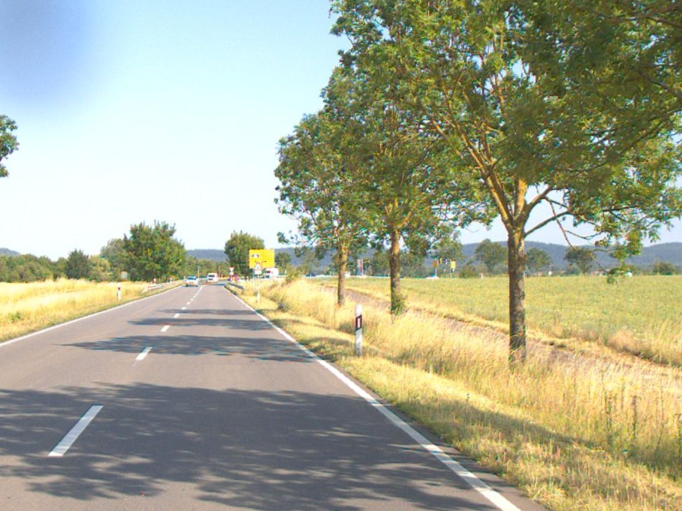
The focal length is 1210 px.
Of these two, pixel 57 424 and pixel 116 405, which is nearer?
pixel 57 424

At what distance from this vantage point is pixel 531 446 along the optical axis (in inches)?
447

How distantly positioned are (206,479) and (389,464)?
67.6 inches

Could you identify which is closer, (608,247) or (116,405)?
(116,405)

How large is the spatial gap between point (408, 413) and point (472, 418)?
0.97 m

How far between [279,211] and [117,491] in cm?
4146

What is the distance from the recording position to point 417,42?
20914 mm

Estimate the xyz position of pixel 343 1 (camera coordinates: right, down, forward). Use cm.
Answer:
(3, -423, 2127)

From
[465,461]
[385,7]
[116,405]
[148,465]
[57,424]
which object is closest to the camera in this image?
[148,465]

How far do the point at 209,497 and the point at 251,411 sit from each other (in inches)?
216

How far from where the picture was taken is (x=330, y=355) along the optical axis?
23768 mm

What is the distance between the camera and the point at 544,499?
8640 mm

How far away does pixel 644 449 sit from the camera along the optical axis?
42.5 feet

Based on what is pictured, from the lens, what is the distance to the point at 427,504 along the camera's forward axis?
832cm

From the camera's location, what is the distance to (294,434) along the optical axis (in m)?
11.9

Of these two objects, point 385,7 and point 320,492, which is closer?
point 320,492

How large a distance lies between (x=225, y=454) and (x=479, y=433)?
2580mm

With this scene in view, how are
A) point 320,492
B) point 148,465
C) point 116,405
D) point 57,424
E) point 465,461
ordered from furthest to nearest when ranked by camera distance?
point 116,405 > point 57,424 > point 465,461 > point 148,465 > point 320,492

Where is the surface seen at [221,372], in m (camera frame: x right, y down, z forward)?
(-1.91, 1.79, 19.37)

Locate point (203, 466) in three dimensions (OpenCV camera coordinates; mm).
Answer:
(-1130, 1646, 9854)

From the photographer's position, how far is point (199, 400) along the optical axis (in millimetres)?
14973

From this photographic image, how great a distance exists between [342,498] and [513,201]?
14379mm

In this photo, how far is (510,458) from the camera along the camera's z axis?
10.4 m
